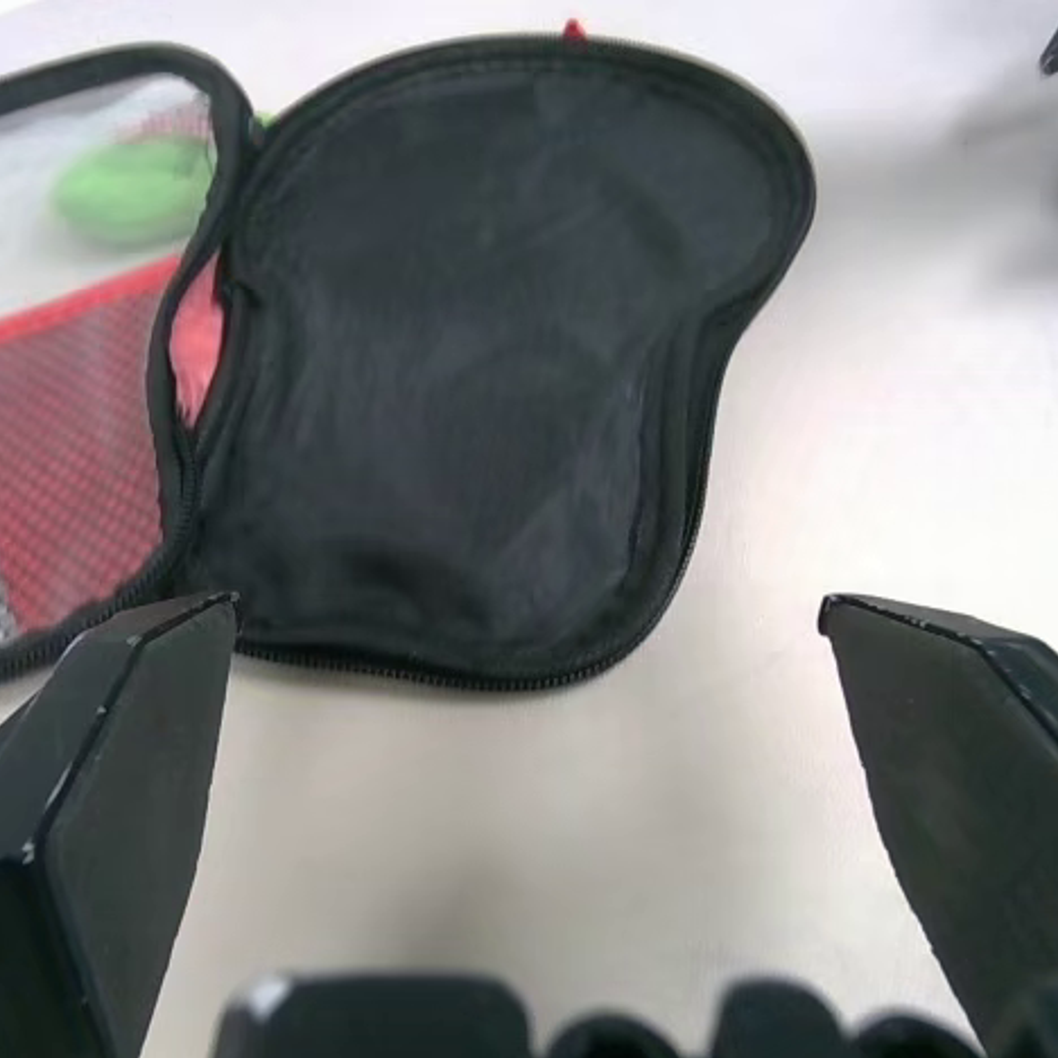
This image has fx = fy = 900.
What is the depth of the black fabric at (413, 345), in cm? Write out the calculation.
True span ≈ 12.8 cm
Opposite edges: (236, 319), (719, 390)
Span in pixels = sqrt((719 - 236)^2 + (390 - 319)^2) = 488 px
Distance = focal length * true span / span in pixels = 900 * 12.8 / 488 = 23.6 cm
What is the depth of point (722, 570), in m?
0.20
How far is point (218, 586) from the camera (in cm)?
19.8
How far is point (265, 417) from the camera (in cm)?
22.6
